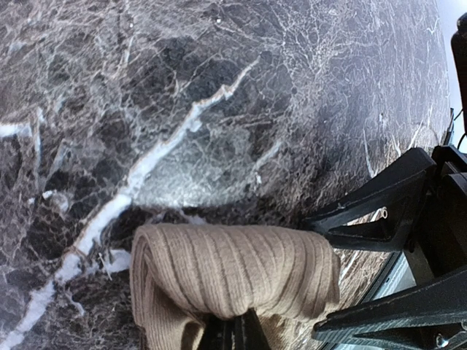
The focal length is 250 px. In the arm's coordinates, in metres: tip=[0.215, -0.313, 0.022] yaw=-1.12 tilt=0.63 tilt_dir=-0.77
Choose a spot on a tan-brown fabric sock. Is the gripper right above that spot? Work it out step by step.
Tan-brown fabric sock: pixel (190, 270)
Spot straight below the gripper: (217, 293)
Gap right in the image ≈ -0.020 m
Gap up in the image ≈ 0.032 m
Image right, in the arm's axes = (cos(yaw), sin(yaw)) = (cos(-1.12), sin(-1.12)) = (0.436, -0.900)
Image up, in the arm's axes = (-sin(yaw), cos(yaw)) = (0.900, 0.436)
Move = gap right × image right + gap up × image up = -0.020 × (0.436, -0.900) + 0.032 × (0.900, 0.436) = (0.020, 0.032) m
New position = tip + move = (0.215, -0.313) + (0.020, 0.032) = (0.235, -0.281) m
Length of the move = √(0.020² + 0.032²) = 0.038 m
Lined up (within 0.02 m)? 0.038 ≥ 0.02, so no
